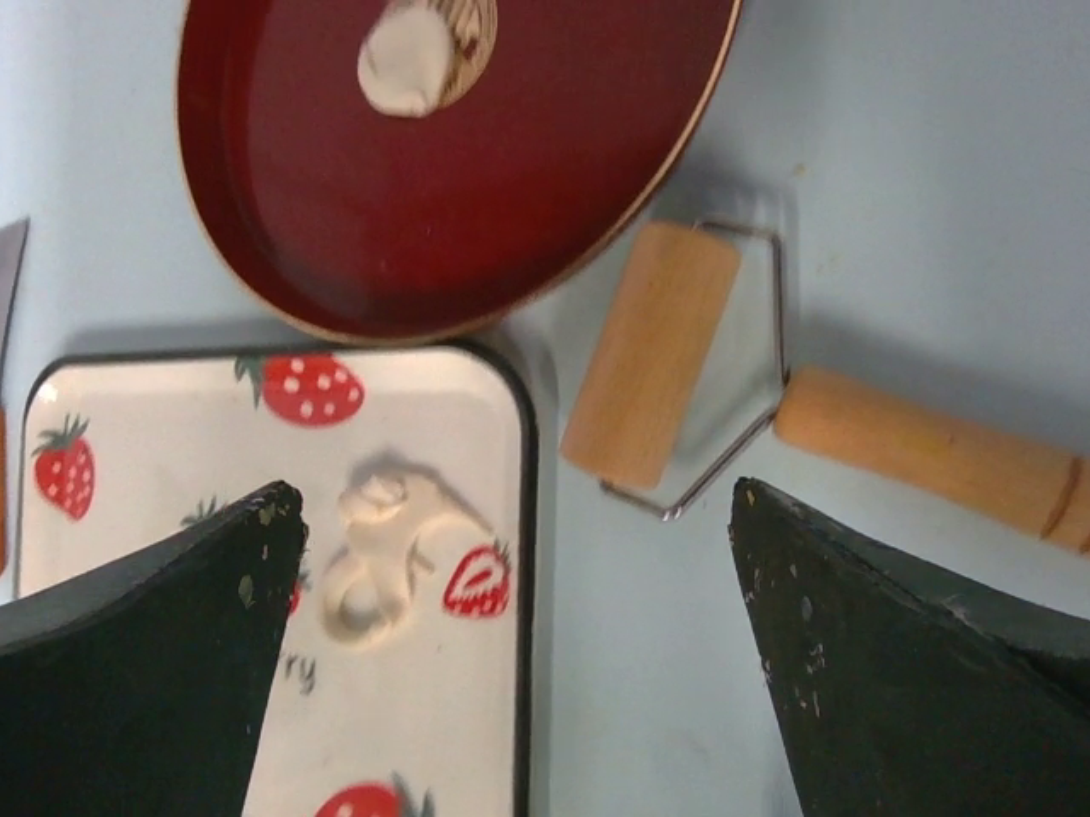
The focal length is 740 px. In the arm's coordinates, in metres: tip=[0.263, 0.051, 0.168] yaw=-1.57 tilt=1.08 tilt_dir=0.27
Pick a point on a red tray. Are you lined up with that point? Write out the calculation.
Red tray: pixel (470, 188)
Spot straight below the gripper: (691, 500)
Gap right in the image ≈ -0.094 m
Gap up in the image ≈ 0.142 m
Image right, in the arm's axes = (cos(yaw), sin(yaw)) = (cos(-1.57), sin(-1.57)) = (0.001, -1.000)
Image up, in the arm's axes = (-sin(yaw), cos(yaw)) = (1.000, 0.001)
Move = gap right * image right + gap up * image up = -0.094 * (0.001, -1.000) + 0.142 * (1.000, 0.001) = (0.142, 0.094) m
Goal = tip + move = (0.263, 0.051) + (0.142, 0.094) = (0.405, 0.145) m
Length of the move = sqrt(0.142^2 + 0.094^2) = 0.170 m
Lined up (within 0.02 m)? 0.170 >= 0.02, so no
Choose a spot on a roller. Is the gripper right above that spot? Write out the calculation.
Roller: pixel (980, 468)
Spot straight below the gripper: (691, 500)
Gap right in the image ≈ 0.095 m
Gap up in the image ≈ 0.009 m
Image right, in the arm's axes = (cos(yaw), sin(yaw)) = (cos(-1.57), sin(-1.57)) = (0.001, -1.000)
Image up, in the arm's axes = (-sin(yaw), cos(yaw)) = (1.000, 0.001)
Move = gap right * image right + gap up * image up = 0.095 * (0.001, -1.000) + 0.009 * (1.000, 0.001) = (0.009, -0.095) m
Goal = tip + move = (0.263, 0.051) + (0.009, -0.095) = (0.272, -0.044) m
Length of the move = sqrt(0.009^2 + (-0.095)^2) = 0.095 m
Lined up (within 0.02 m)? 0.095 >= 0.02, so no
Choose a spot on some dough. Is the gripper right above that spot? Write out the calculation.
Dough: pixel (385, 545)
Spot straight below the gripper: (691, 500)
Gap right in the image ≈ -0.137 m
Gap up in the image ≈ -0.020 m
Image right, in the arm's axes = (cos(yaw), sin(yaw)) = (cos(-1.57), sin(-1.57)) = (0.001, -1.000)
Image up, in the arm's axes = (-sin(yaw), cos(yaw)) = (1.000, 0.001)
Move = gap right * image right + gap up * image up = -0.137 * (0.001, -1.000) + (-0.020) * (1.000, 0.001) = (-0.020, 0.137) m
Goal = tip + move = (0.263, 0.051) + (-0.020, 0.137) = (0.243, 0.188) m
Length of the move = sqrt((-0.020)^2 + 0.137^2) = 0.138 m
Lined up (within 0.02 m)? 0.138 >= 0.02, so no
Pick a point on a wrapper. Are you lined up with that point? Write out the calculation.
Wrapper: pixel (413, 38)
Spot straight below the gripper: (691, 500)
Gap right in the image ≈ -0.122 m
Gap up in the image ≈ 0.221 m
Image right, in the arm's axes = (cos(yaw), sin(yaw)) = (cos(-1.57), sin(-1.57)) = (0.001, -1.000)
Image up, in the arm's axes = (-sin(yaw), cos(yaw)) = (1.000, 0.001)
Move = gap right * image right + gap up * image up = -0.122 * (0.001, -1.000) + 0.221 * (1.000, 0.001) = (0.221, 0.122) m
Goal = tip + move = (0.263, 0.051) + (0.221, 0.122) = (0.484, 0.173) m
Length of the move = sqrt(0.221^2 + 0.122^2) = 0.252 m
Lined up (within 0.02 m)? 0.252 >= 0.02, so no
